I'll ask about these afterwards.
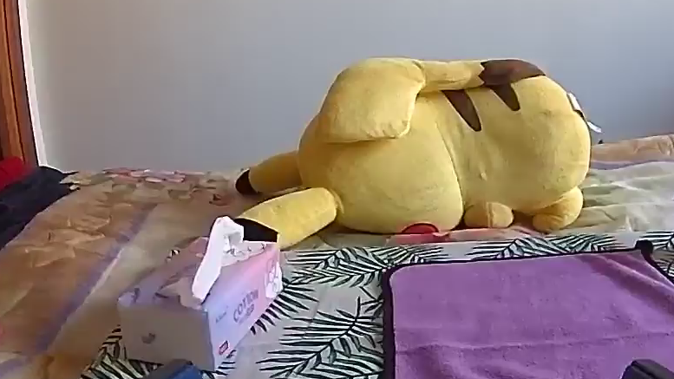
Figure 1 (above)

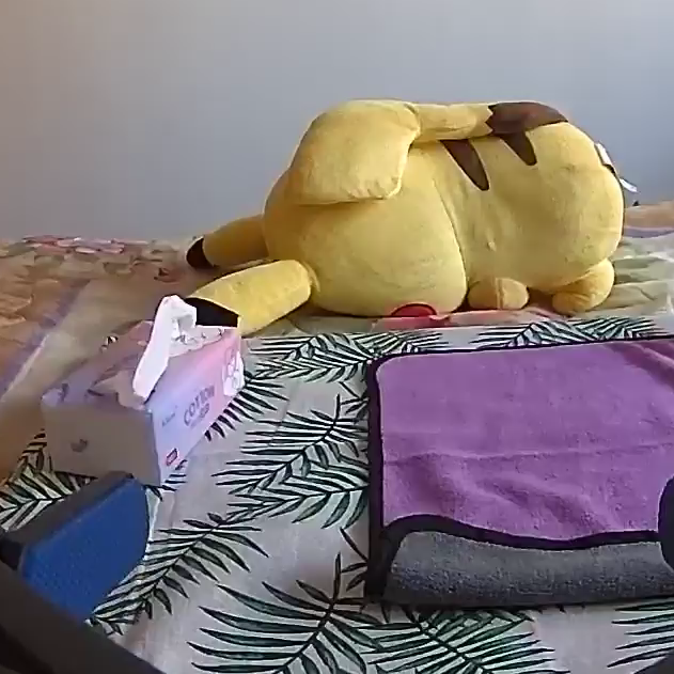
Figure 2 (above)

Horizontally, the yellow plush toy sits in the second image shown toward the right.
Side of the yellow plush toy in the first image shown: right.
